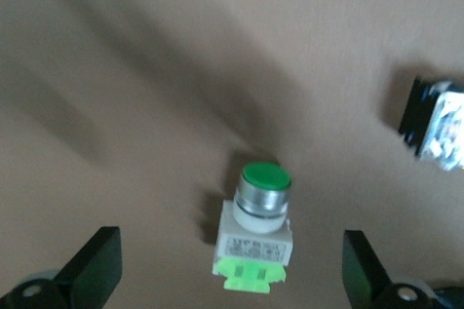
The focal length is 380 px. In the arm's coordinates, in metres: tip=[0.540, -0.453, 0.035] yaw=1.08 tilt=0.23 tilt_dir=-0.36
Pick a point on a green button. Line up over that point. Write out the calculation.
Green button: at (255, 238)
Where the gripper would land: (234, 220)
Offset right in the picture ≈ 0.010 m
Offset up in the picture ≈ -0.007 m
Picture right, in the arm's axes = (cos(yaw), sin(yaw)) = (cos(1.08), sin(1.08)) = (0.471, 0.882)
Picture up, in the arm's axes = (-sin(yaw), cos(yaw)) = (-0.882, 0.471)
Move = offset right × picture right + offset up × picture up = 0.010 × (0.471, 0.882) + (-0.007) × (-0.882, 0.471) = (0.011, 0.006) m
Target = tip + move = (0.540, -0.453) + (0.011, 0.006) = (0.551, -0.447) m
Distance to move = √(0.011² + 0.006²) = 0.013 m
Lined up already (within 0.02 m)? 0.013 < 0.02, so yes
